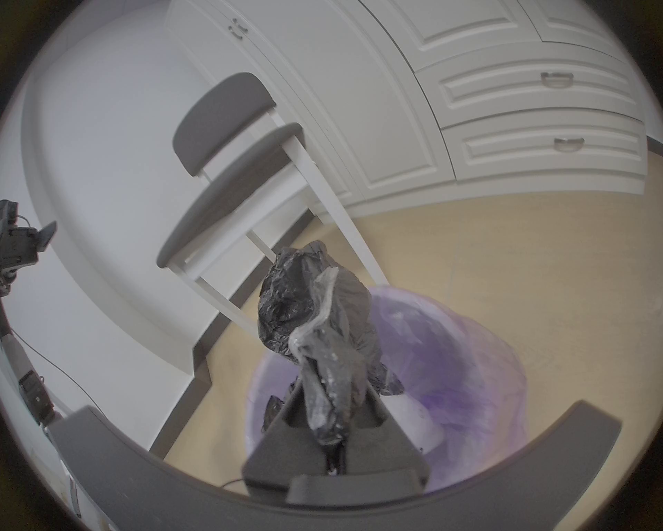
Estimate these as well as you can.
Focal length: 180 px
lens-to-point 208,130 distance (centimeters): 42.6
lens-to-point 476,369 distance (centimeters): 8.4
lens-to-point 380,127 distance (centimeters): 50.2
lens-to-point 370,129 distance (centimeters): 52.5
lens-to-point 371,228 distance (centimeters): 76.9
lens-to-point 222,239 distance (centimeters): 28.8
